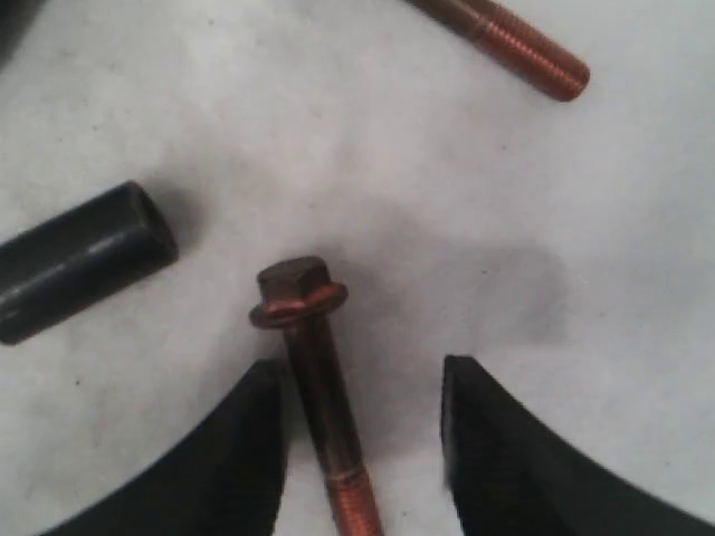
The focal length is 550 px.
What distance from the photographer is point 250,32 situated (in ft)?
0.377

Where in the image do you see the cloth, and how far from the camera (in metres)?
(469, 201), 0.127 metres

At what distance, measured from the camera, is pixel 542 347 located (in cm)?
13.3

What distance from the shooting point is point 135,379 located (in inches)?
4.51

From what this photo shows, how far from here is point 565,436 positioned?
13.7cm

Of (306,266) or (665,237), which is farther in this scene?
(665,237)

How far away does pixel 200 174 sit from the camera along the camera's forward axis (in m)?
0.115

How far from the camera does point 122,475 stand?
11.5cm

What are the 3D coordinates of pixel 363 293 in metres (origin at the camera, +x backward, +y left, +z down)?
(-0.124, -0.001, 0.011)

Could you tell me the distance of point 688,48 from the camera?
13.6 cm

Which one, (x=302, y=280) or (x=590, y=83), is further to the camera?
(x=590, y=83)

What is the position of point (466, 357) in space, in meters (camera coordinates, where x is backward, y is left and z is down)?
(-0.114, -0.022, 0.024)

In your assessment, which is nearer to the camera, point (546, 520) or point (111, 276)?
point (546, 520)

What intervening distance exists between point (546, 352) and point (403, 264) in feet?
0.138

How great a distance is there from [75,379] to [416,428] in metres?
0.074

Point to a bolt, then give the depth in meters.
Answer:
(311, 347), 0.111 meters

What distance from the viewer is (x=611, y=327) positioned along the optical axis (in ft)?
0.448

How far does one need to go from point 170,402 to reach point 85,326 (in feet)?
0.076

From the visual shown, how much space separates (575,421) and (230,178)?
0.101 meters
